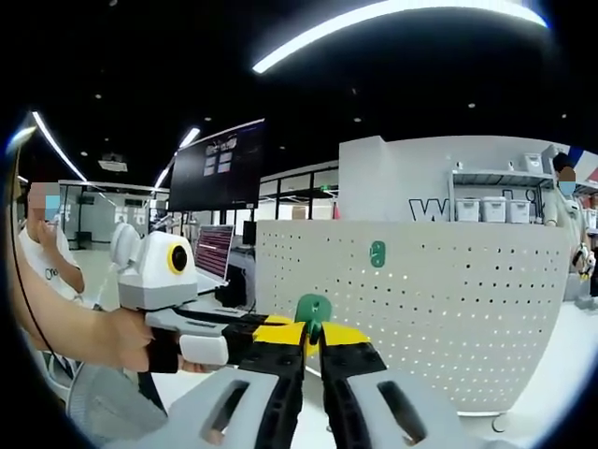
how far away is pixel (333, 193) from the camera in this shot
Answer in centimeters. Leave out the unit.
397.5
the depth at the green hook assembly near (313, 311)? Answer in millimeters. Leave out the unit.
122
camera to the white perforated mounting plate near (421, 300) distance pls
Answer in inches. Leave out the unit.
10.5
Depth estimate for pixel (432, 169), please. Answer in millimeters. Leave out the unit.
2326
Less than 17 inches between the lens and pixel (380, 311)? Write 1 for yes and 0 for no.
1
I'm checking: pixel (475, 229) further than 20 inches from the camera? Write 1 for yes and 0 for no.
0
